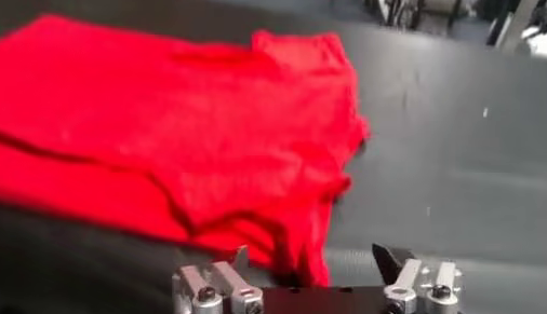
### I need to know which is nearer the camera, the spot at pixel <160, 200> or the spot at pixel <357, 56>.
The spot at pixel <160, 200>

### I want the one farther from the camera, the spot at pixel <342, 111> or the spot at pixel <61, 21>.
The spot at pixel <61, 21>

### farther from camera: the spot at pixel <379, 182> than the spot at pixel <461, 90>? Return a boolean.
False

### Where along the depth axis is the spot at pixel <98, 44>, counting from the camera? I need it in cm. Round it.
53 cm

### How far is the spot at pixel <98, 44> from the spot at pixel <357, 56>? I need it in cm. Round it.
39 cm

